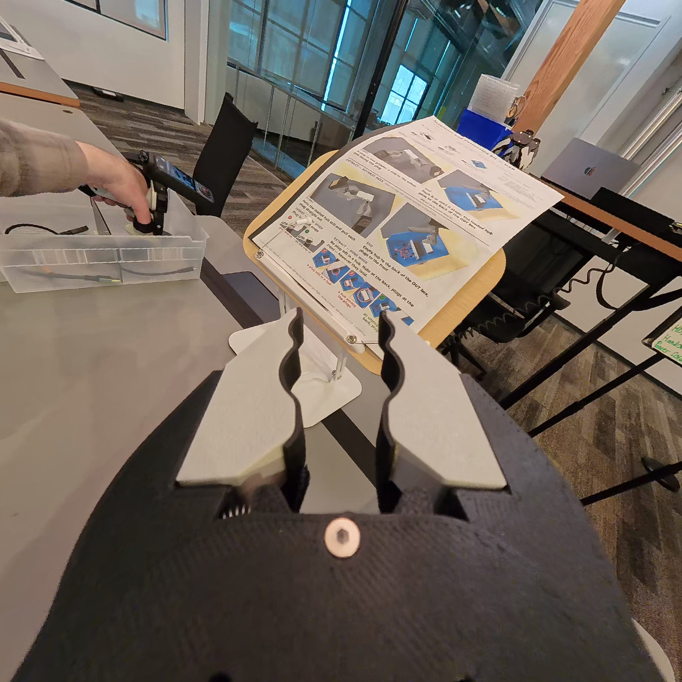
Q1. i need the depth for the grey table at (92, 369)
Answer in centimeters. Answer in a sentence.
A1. The distance between the lens and the grey table at (92, 369) is 39.2 cm.

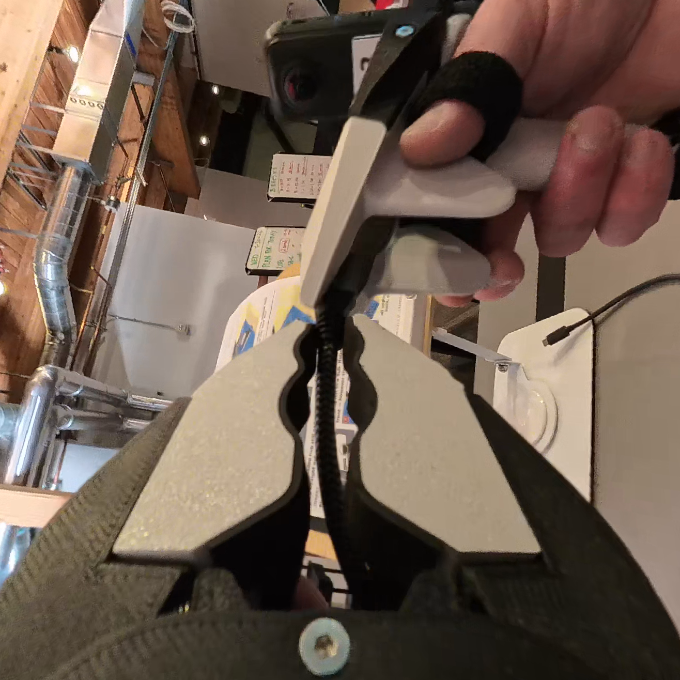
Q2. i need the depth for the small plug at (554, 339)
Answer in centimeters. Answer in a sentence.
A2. The distance between the lens and the small plug at (554, 339) is 43.6 cm.

